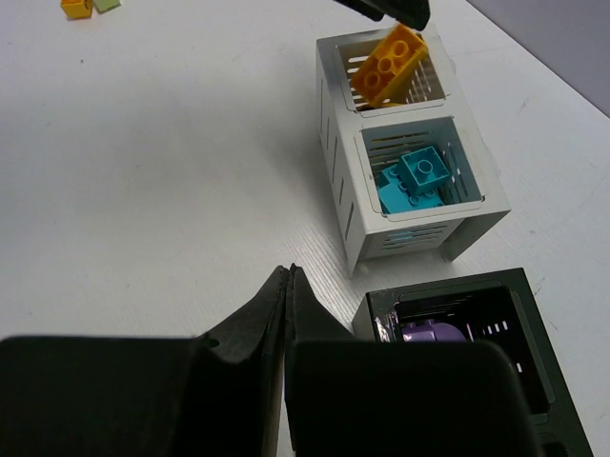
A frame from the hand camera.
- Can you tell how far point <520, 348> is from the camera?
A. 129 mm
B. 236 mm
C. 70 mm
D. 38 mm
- B
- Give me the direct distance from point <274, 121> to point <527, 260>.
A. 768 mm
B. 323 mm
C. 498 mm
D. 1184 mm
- B
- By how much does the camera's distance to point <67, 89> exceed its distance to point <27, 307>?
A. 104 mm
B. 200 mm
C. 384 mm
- A
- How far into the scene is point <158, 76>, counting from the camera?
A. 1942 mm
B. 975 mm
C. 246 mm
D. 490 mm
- D
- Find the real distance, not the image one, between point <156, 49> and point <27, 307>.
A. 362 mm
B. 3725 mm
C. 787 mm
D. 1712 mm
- A
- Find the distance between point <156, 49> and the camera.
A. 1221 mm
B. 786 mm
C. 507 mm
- C
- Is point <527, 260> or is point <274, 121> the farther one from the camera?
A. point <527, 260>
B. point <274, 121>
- B
